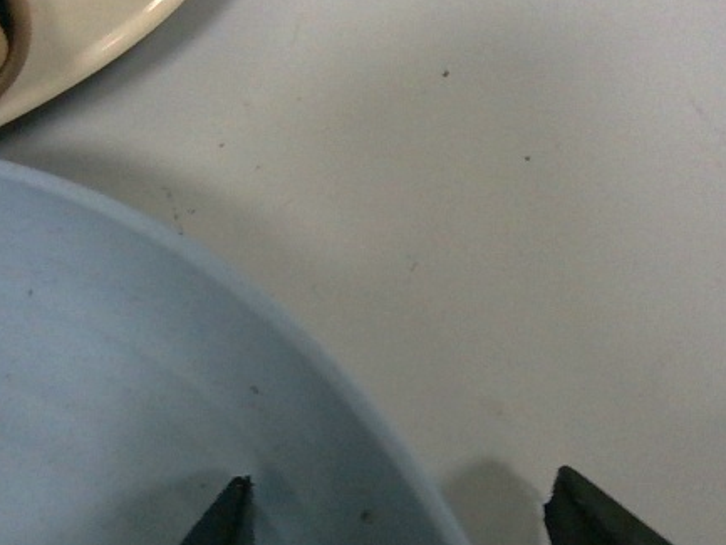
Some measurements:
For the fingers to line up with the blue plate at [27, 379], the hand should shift six centimetres to the left.
